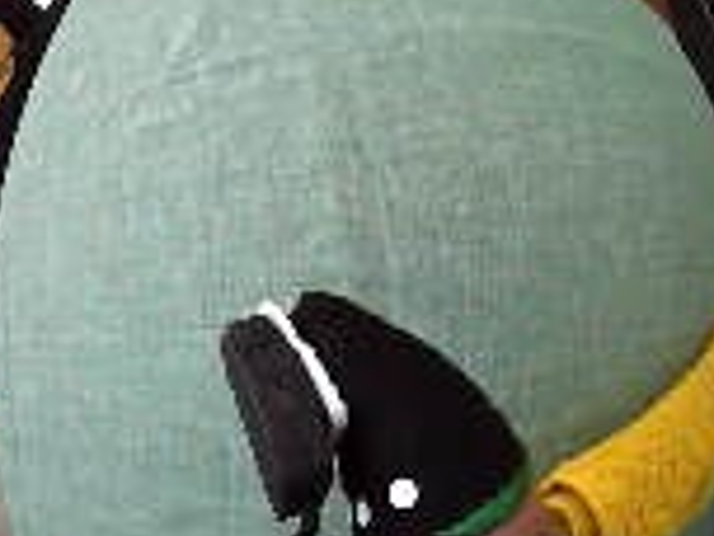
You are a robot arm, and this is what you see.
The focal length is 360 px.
Query: the depth at pixel (91, 228)? Answer in a sentence.
Result: The estimated depth of pixel (91, 228) from the camera is 14.0cm.
Query: What's the depth to pixel (199, 458)? Answer in a sentence.
Result: The camera sees pixel (199, 458) at a depth of 13.4cm.
Query: How much distance separates the camera from pixel (411, 49)? Answer in a sentence.
Result: The distance between the lens and pixel (411, 49) is 14.5cm.
Query: What distance separates pixel (462, 110) from the camera? Answer in a sentence.
Result: The estimated depth of pixel (462, 110) from the camera is 14.3cm.
